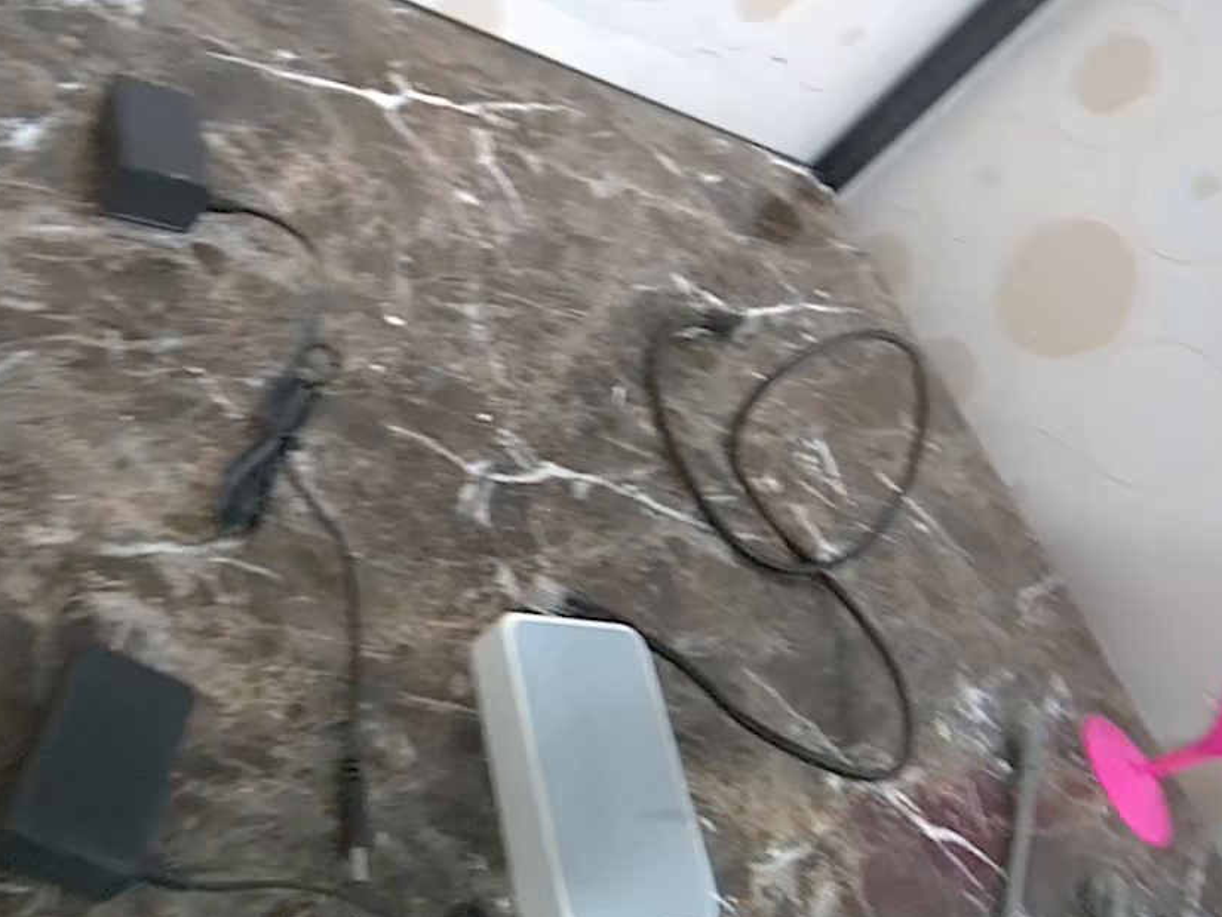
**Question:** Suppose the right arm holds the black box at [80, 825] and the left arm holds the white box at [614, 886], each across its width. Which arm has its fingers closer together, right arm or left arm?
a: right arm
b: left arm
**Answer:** a

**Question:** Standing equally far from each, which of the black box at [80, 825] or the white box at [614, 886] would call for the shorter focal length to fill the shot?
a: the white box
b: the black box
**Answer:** a

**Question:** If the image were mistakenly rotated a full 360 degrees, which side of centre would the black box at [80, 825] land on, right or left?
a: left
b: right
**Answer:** a

